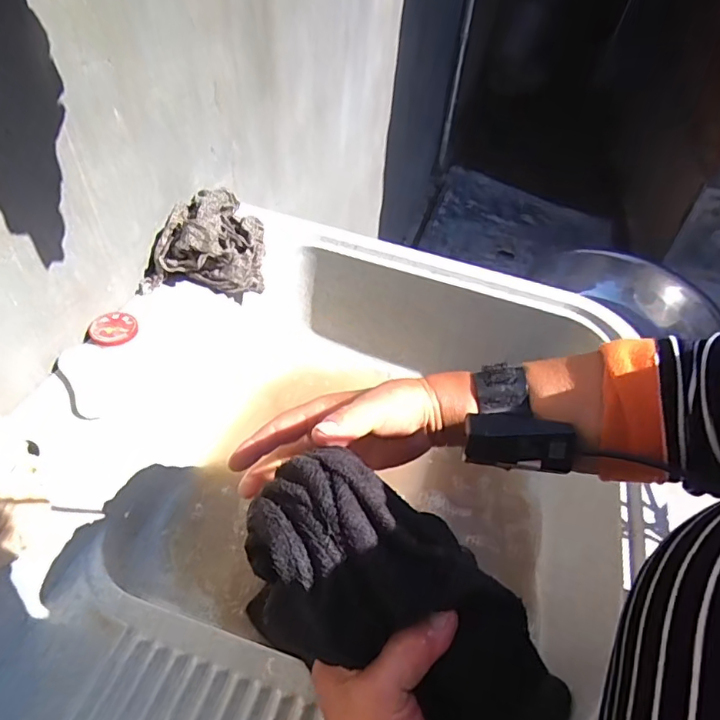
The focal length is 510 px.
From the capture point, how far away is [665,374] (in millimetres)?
324

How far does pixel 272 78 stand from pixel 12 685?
0.79 m

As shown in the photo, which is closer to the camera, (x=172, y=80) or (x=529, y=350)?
(x=172, y=80)

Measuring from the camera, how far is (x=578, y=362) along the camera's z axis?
36.8cm

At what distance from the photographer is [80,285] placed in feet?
1.61

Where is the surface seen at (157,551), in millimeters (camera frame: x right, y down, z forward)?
(-210, 199, 532)

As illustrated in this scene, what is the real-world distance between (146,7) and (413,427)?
1.556 ft

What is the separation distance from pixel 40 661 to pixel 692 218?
2.15 m

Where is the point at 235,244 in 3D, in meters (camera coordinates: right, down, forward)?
(-0.137, -0.128, 0.568)

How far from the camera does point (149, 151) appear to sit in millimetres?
539

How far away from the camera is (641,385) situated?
32.6 cm

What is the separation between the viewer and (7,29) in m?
0.36

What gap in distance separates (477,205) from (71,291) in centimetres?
254.8

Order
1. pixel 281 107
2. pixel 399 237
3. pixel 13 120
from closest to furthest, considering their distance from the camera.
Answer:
1. pixel 13 120
2. pixel 281 107
3. pixel 399 237

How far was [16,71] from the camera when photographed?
374 millimetres

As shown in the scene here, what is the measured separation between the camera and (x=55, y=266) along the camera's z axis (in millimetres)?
455

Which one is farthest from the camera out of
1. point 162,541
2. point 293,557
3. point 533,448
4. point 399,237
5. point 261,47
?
point 399,237

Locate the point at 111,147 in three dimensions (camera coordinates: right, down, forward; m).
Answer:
(-0.233, -0.200, 0.482)

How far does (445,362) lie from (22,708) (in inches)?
22.53

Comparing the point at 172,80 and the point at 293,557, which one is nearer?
the point at 293,557

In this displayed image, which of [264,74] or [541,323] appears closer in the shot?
[541,323]

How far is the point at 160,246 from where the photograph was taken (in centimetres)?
57.4

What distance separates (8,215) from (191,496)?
0.34 meters
